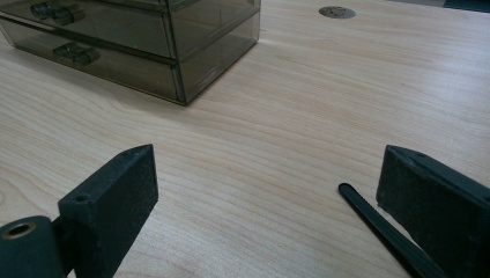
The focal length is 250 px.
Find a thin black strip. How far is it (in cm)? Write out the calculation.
Pixel: (375, 226)
Endpoints: (381, 242), (396, 228)
Apparent size = √((396 − 381)² + (242 − 228)²) = 21 px
Actual size ≈ 1.0 cm
Depth = focal length × actual size ÷ apparent size = 250 × 1.0 ÷ 21 = 11.9 cm
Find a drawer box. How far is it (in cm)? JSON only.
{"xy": [143, 39], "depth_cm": 17.2}
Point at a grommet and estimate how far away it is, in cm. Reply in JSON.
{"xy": [336, 12], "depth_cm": 34.5}
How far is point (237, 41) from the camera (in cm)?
23.4
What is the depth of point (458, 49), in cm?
26.4
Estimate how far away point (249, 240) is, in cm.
12.2
